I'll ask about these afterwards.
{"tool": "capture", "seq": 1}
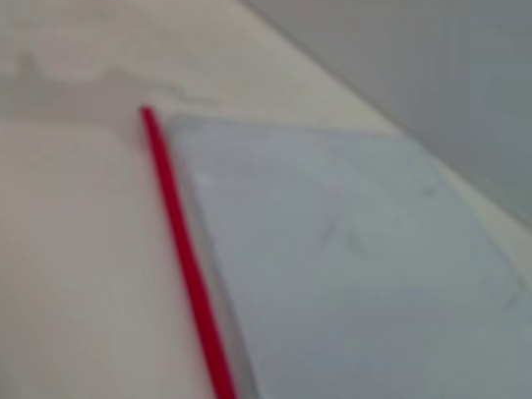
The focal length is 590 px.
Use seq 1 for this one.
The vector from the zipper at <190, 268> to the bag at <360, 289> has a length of 9.9cm.
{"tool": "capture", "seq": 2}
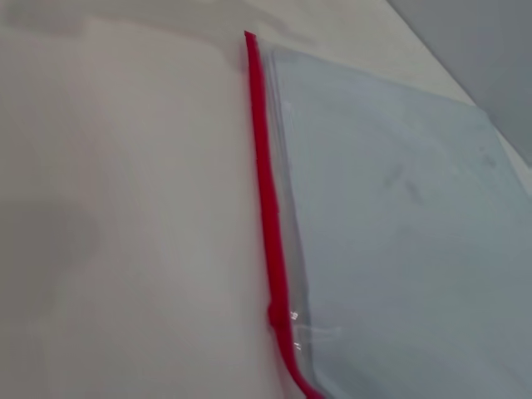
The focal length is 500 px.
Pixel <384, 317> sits 28.1cm from the camera.
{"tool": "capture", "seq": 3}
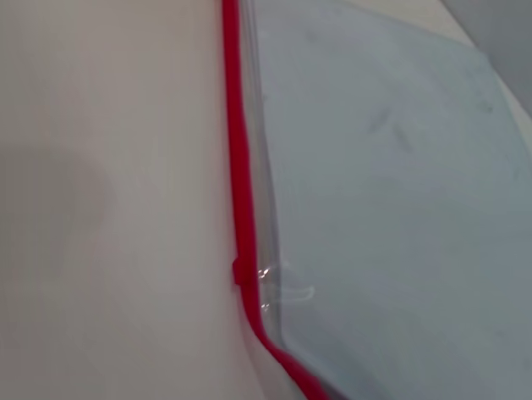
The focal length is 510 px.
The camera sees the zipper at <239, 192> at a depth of 25.4cm.
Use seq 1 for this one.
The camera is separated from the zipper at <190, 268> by 31.1cm.
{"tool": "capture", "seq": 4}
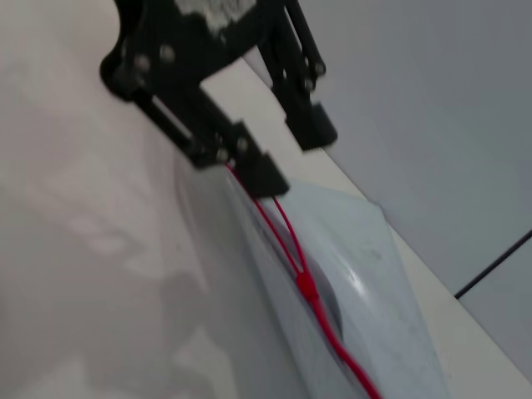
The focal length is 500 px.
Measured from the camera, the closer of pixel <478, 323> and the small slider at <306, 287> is the small slider at <306, 287>.
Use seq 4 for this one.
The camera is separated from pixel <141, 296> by 30.3cm.
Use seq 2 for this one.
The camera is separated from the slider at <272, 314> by 24.8cm.
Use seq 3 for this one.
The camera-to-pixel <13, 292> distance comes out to 18.5cm.
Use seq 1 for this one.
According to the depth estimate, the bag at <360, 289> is 34.2cm from the camera.
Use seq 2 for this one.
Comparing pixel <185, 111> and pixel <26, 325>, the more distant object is pixel <185, 111>.
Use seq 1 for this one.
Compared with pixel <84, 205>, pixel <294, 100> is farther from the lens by 15.4cm.
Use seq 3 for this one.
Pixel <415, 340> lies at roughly 26.1cm from the camera.
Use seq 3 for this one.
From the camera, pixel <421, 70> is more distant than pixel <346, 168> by 8.4cm.
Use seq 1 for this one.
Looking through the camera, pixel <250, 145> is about 41.0cm away.
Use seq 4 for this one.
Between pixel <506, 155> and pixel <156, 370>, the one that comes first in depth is pixel <156, 370>.
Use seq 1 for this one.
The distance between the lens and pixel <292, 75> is 50.4cm.
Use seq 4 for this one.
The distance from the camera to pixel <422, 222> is 45.4cm.
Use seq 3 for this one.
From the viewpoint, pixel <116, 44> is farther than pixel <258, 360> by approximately 4.6cm.
